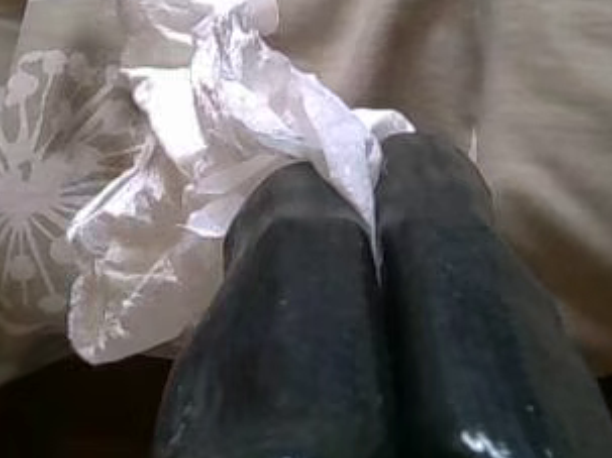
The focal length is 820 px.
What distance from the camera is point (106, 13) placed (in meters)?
0.250

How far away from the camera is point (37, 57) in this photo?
0.827 feet

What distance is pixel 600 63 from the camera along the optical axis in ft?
0.857

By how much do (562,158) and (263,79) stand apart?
0.571 ft

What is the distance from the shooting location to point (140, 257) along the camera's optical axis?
127mm

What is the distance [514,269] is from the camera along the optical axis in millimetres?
67

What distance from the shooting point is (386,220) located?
7.4cm

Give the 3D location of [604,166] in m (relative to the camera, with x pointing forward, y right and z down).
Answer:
(0.260, 0.096, -0.020)

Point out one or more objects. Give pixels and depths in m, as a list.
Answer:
- crumpled tissue (192,168): 0.112 m

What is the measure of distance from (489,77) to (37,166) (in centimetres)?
14.6

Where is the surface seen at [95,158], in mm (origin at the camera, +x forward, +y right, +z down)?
(251, -64, -22)

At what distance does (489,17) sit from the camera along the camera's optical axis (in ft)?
0.858

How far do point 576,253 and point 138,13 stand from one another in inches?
7.01

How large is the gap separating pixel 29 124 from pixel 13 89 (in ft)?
0.039

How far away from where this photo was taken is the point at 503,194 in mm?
261
